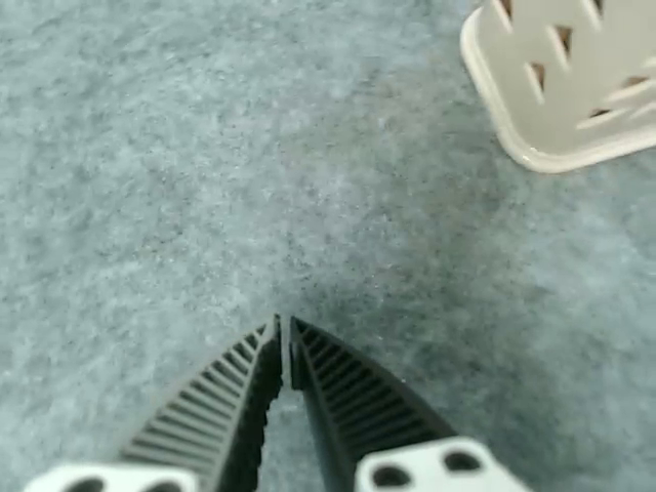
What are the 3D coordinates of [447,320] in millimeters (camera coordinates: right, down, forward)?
(43, 26, 154)

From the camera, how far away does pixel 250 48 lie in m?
0.168

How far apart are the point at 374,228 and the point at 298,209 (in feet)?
0.088

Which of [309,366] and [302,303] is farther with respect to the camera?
[302,303]

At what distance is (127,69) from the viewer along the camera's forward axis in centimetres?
16.8

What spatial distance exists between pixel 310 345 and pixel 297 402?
49mm

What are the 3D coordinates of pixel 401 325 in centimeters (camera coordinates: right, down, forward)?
(2.8, 2.8, 15.5)

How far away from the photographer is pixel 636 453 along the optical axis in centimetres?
14.8

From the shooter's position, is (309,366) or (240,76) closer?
(309,366)

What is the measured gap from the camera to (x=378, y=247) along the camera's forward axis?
15.8 cm

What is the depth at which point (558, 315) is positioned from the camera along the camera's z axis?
15.4cm

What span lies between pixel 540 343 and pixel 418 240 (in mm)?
51

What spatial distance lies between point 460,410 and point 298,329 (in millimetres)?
68

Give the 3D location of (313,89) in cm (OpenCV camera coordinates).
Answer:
(-0.2, -5.4, 16.6)

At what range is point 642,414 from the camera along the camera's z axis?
0.149 meters

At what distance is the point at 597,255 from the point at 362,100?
95 millimetres

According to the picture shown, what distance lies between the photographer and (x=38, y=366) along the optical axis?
157mm

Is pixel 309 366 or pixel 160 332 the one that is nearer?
pixel 309 366

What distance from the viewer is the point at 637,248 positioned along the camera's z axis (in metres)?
0.156

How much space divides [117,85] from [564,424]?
189 millimetres

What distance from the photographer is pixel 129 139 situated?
0.541 ft
